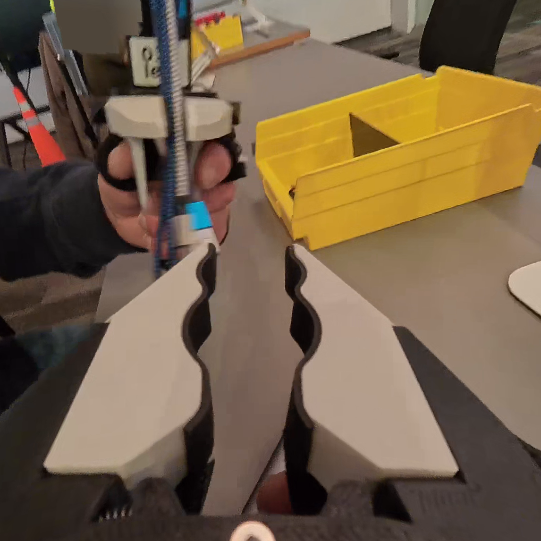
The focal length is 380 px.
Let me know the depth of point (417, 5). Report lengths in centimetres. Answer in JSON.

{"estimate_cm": 473.4}

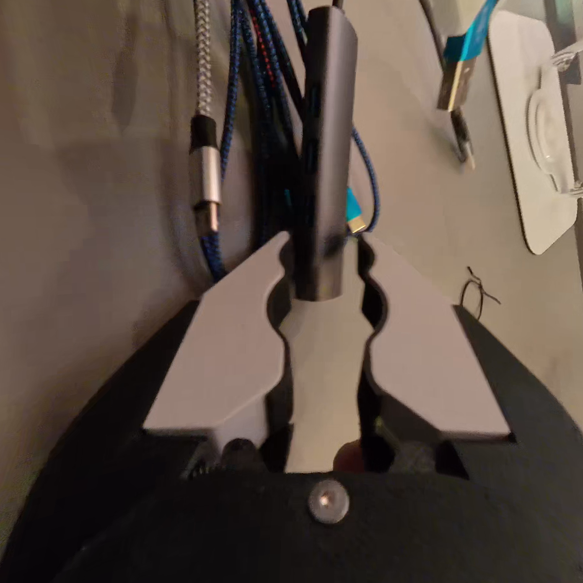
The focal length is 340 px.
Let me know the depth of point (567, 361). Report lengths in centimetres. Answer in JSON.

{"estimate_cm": 36.1}

